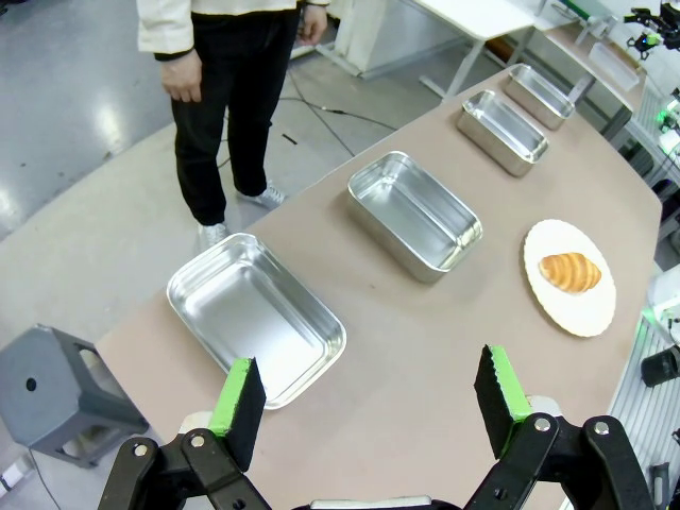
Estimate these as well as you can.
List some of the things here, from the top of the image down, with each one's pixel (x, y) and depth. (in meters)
- rectangular metal tray: [537, 95], 0.861 m
- rectangular metal tray: [514, 143], 0.736 m
- rectangular metal tray: [420, 222], 0.576 m
- croissant: [568, 272], 0.561 m
- rectangular metal tray: [235, 296], 0.461 m
- white plate: [591, 312], 0.562 m
- gray plastic stool: [49, 395], 0.699 m

